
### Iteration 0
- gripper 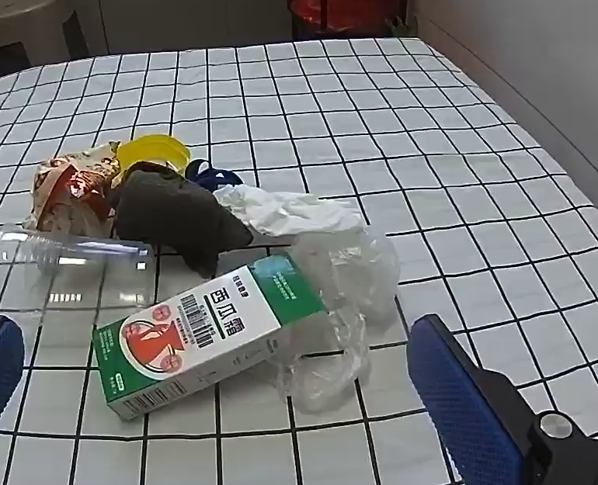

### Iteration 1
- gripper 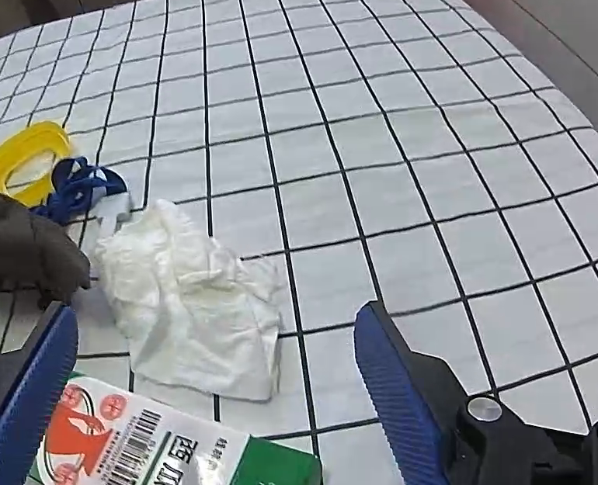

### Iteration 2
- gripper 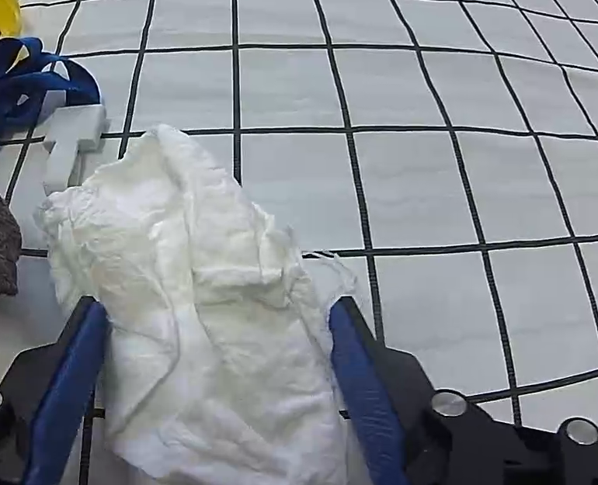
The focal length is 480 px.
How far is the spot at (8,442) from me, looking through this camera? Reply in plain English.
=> The distance between the camera and the spot at (8,442) comes out to 63 mm.
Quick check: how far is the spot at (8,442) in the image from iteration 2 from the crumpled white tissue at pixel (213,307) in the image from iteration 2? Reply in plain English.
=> The crumpled white tissue at pixel (213,307) in the image from iteration 2 lies at a distance from the spot at (8,442) in the image from iteration 2 of about 57 mm.
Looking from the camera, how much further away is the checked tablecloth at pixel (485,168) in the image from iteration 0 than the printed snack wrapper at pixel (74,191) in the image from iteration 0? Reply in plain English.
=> The front-to-back separation from the printed snack wrapper at pixel (74,191) in the image from iteration 0 back to the checked tablecloth at pixel (485,168) in the image from iteration 0 is 147 mm.
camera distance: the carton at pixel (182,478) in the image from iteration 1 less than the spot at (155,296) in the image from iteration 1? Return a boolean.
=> True
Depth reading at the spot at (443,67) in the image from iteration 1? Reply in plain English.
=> From the lens, the spot at (443,67) in the image from iteration 1 is about 329 mm away.
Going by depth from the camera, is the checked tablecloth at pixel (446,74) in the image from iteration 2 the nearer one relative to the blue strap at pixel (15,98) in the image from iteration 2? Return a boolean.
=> False
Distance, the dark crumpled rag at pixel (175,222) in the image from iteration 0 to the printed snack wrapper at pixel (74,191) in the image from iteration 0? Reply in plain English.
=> The printed snack wrapper at pixel (74,191) in the image from iteration 0 lies at a distance from the dark crumpled rag at pixel (175,222) in the image from iteration 0 of about 66 mm.
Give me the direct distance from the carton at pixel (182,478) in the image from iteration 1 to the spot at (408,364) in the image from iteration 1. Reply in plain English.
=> From the carton at pixel (182,478) in the image from iteration 1 to the spot at (408,364) in the image from iteration 1 it is 100 mm.
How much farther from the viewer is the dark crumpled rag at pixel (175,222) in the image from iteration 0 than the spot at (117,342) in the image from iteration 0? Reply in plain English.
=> The difference in camera distance, the dark crumpled rag at pixel (175,222) in the image from iteration 0 minus the spot at (117,342) in the image from iteration 0, is 44 mm.
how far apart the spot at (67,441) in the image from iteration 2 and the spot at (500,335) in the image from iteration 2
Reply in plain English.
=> The spot at (67,441) in the image from iteration 2 and the spot at (500,335) in the image from iteration 2 are 116 mm apart.
